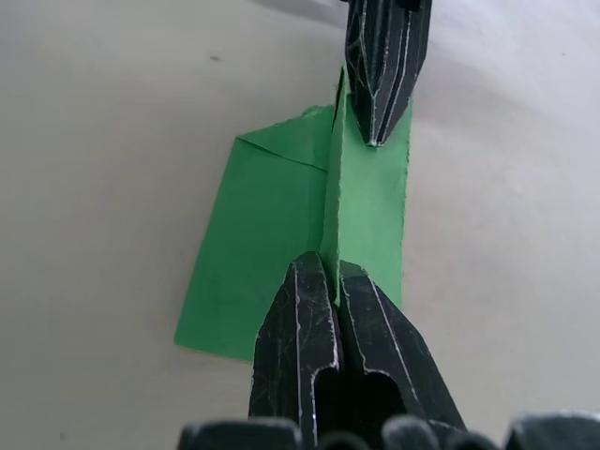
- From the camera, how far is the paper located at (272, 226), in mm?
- The paper located at (272, 226) sits about 124 mm away.
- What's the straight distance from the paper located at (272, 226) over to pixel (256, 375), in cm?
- It's about 6.7 cm.
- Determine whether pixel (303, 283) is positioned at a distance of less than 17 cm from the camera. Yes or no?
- Yes.
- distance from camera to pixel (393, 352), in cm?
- Close to 6.2 cm.
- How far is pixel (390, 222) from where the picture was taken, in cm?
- Pixel (390, 222) sits about 13.8 cm away.
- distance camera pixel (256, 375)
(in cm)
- Estimated at 6.1 cm.
